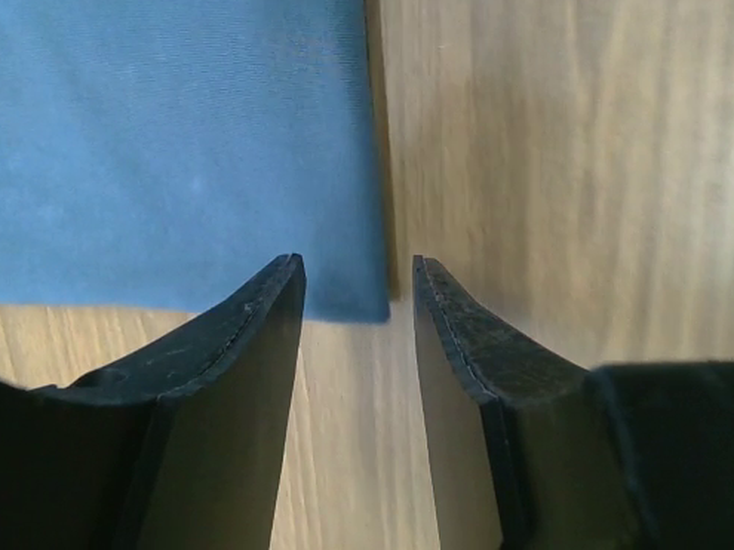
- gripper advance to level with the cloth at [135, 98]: 6 centimeters
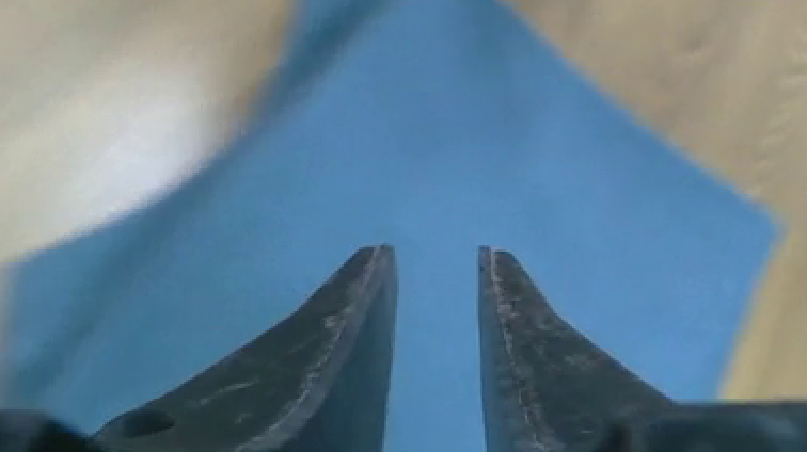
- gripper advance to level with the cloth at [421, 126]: 14 centimeters
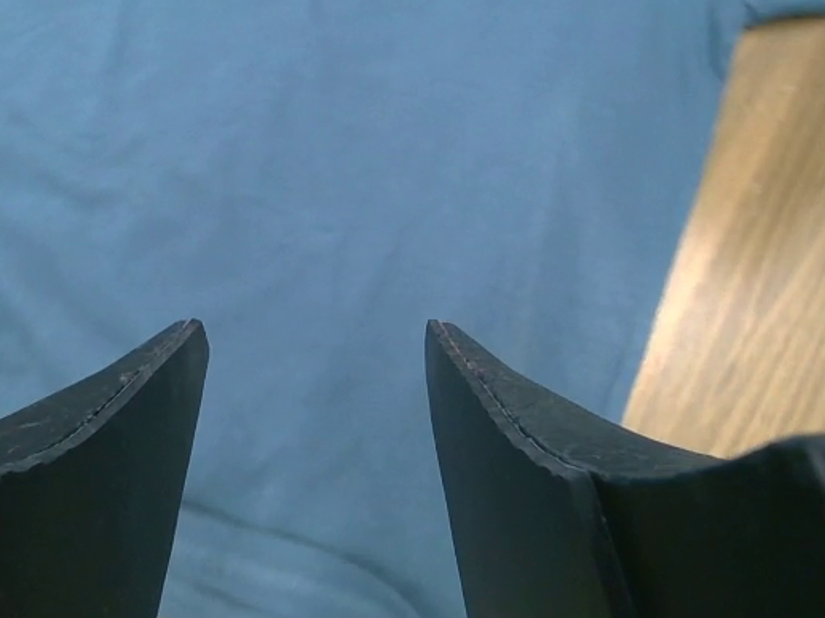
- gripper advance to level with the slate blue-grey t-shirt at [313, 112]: 18 centimeters
